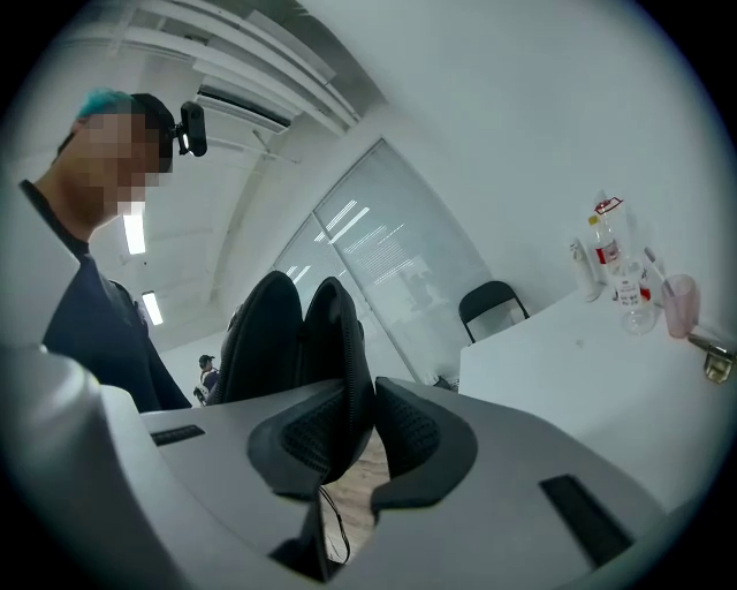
- Verify: the surface at (321, 197) has smaller depth from the camera than the surface at (302, 250).
= yes
- If you measured from the camera, how much farther would the surface at (218, 227) be than the surface at (409, 148) in centimetres?
= 102
- The surface at (463, 274): less than 200 centimeters from camera?
= yes
